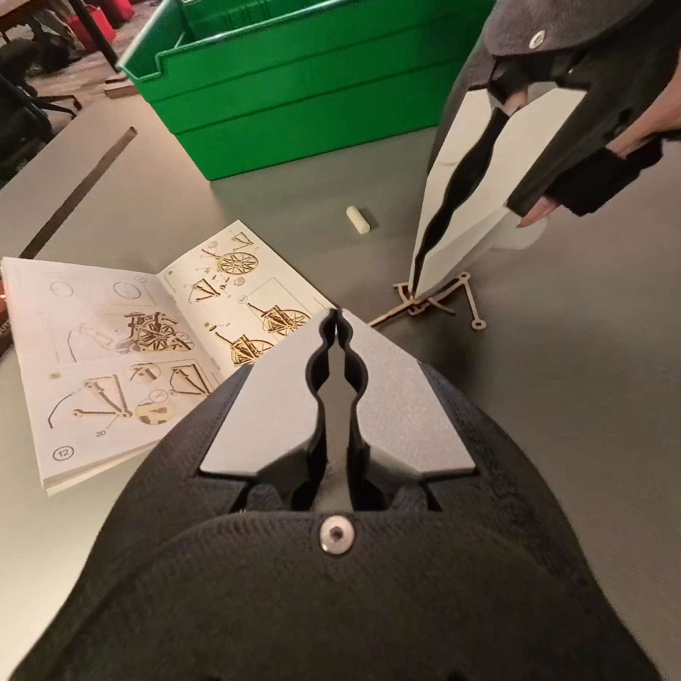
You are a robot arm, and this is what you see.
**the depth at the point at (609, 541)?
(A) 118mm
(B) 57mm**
A

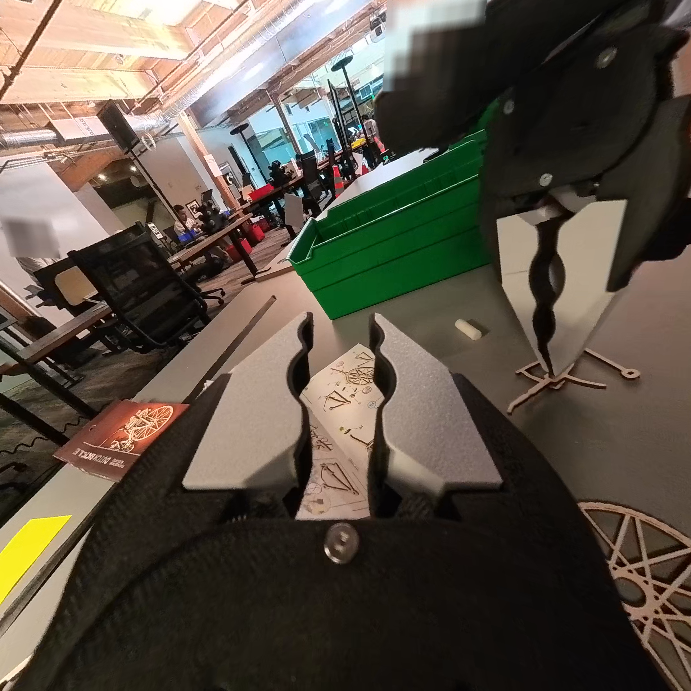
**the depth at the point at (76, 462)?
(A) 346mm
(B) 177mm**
A

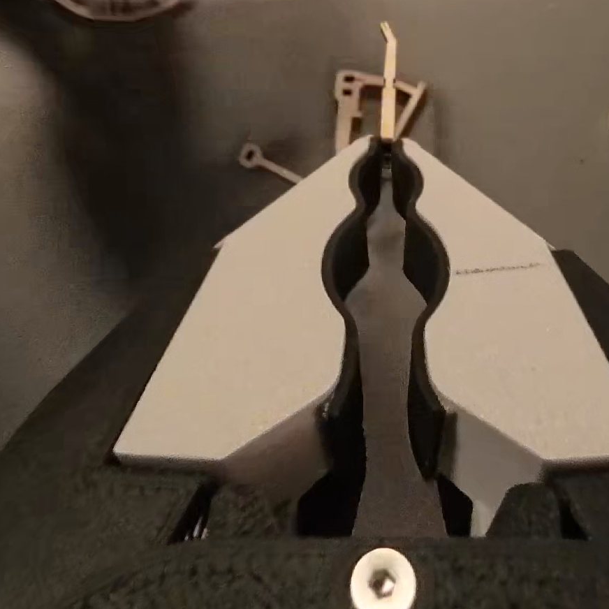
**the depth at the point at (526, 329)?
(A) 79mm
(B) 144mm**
A

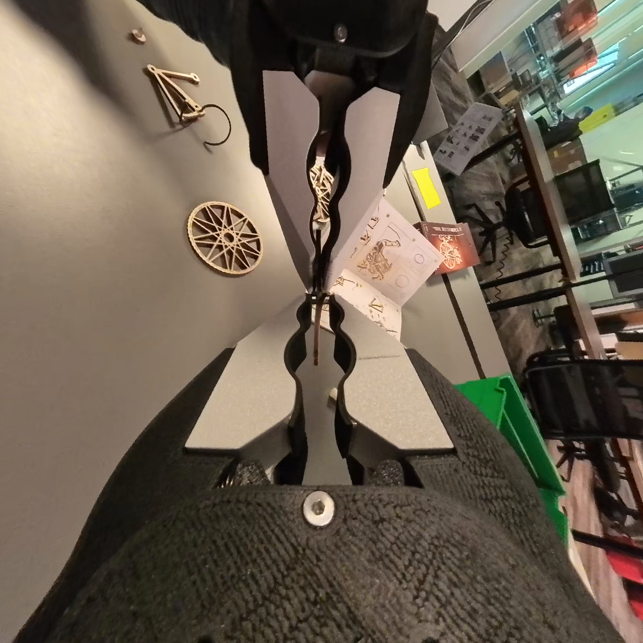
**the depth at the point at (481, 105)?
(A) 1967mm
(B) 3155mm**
A

